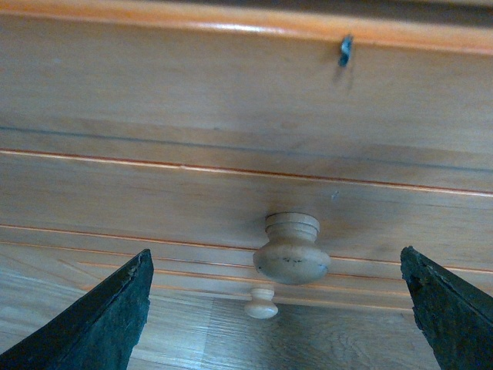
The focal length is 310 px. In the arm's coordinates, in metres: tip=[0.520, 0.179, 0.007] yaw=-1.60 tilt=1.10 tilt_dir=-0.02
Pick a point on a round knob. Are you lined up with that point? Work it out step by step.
Round knob: pixel (260, 307)
Spot straight below the gripper: (271, 257)
Error right in the picture ≈ 0.003 m
Error up in the picture ≈ 0.015 m (as if seen from straight overhead; perspective puts the point's pixel below the landing spot)
Picture right, in the arm's axes = (cos(yaw), sin(yaw)) = (cos(-1.60), sin(-1.60)) = (-0.029, -1.000)
Picture up, in the arm's axes = (-sin(yaw), cos(yaw)) = (1.000, -0.029)
Move = error right × picture right + error up × picture up = 0.003 × (-0.029, -1.000) + 0.015 × (1.000, -0.029) = (0.015, -0.003) m
New position = tip + move = (0.520, 0.179) + (0.015, -0.003) = (0.535, 0.176) m
Distance to move = √(0.015² + (-0.003)²) = 0.015 m
Lined up (within 0.02 m)? 0.015 < 0.02, so yes
